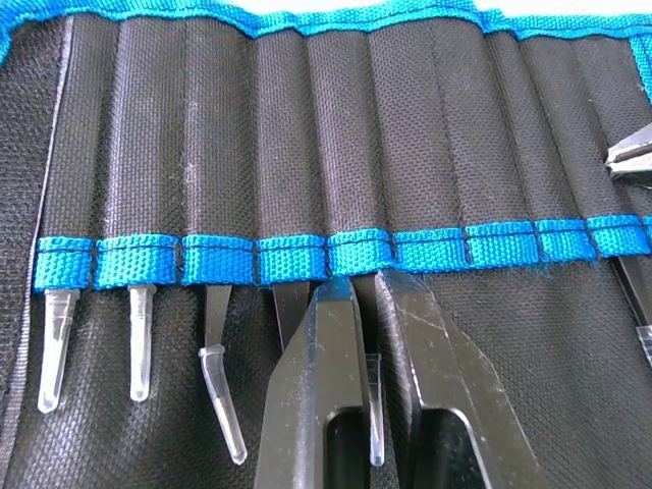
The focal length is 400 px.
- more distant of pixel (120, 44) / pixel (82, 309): Pixel (120, 44).
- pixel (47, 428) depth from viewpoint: 0.080m.
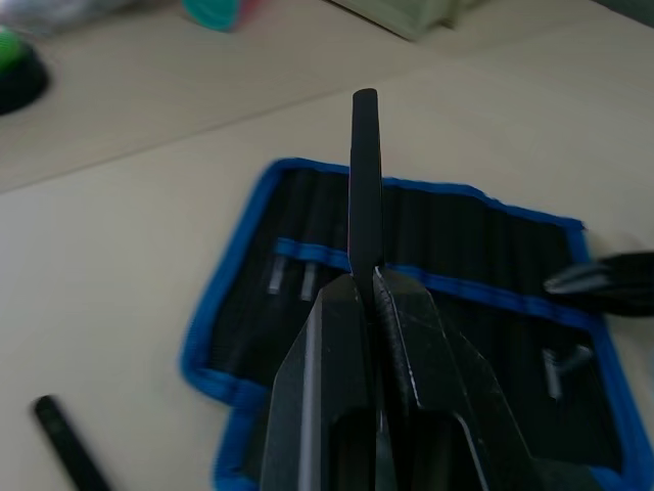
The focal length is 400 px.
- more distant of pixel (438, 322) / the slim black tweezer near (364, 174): The slim black tweezer near (364, 174).
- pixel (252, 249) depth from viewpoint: 0.219m.
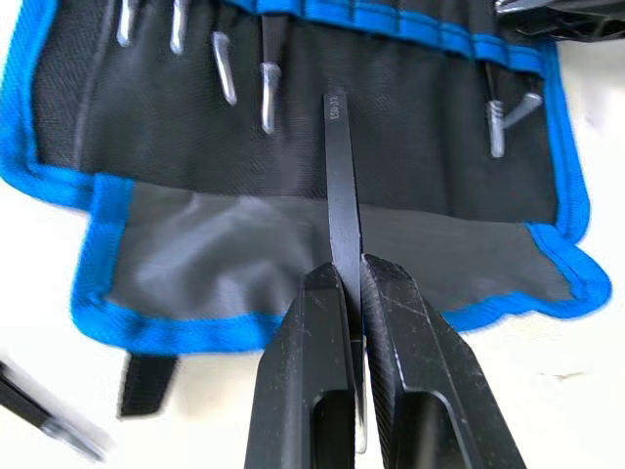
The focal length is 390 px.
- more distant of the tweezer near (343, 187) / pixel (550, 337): Pixel (550, 337).
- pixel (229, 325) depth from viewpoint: 0.105m.
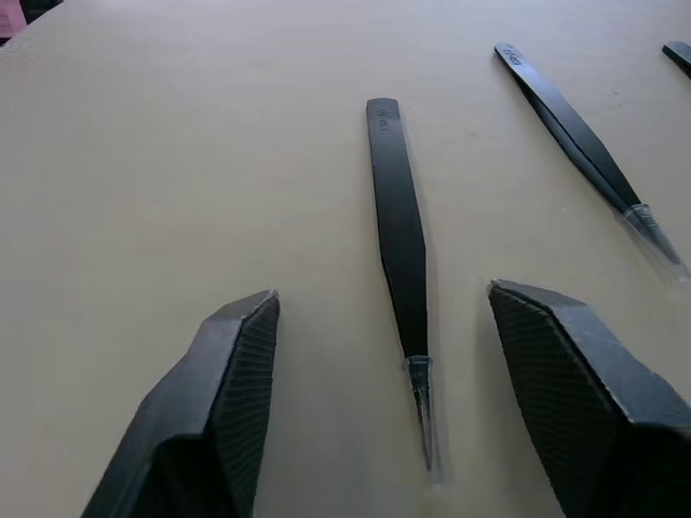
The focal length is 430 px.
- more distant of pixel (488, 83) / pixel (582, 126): Pixel (488, 83).
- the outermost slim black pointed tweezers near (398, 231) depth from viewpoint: 0.116m.
